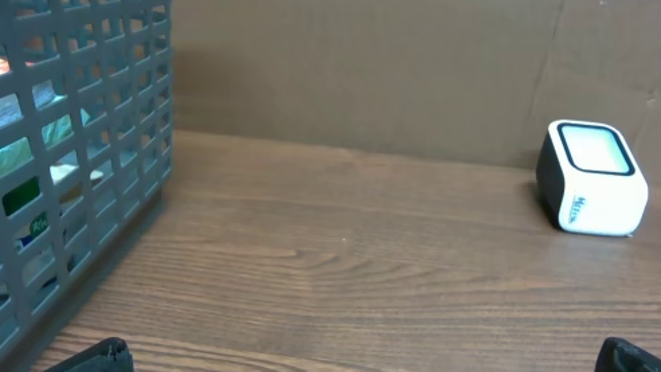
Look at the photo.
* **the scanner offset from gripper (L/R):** Right: 24.6 cm
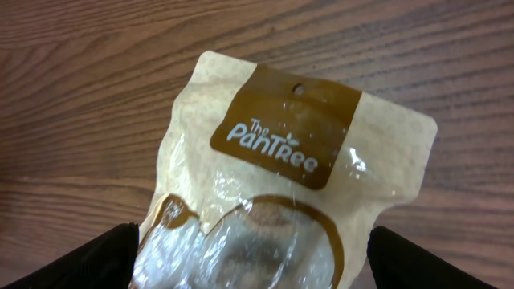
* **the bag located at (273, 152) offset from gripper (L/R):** Right: 1.0 cm
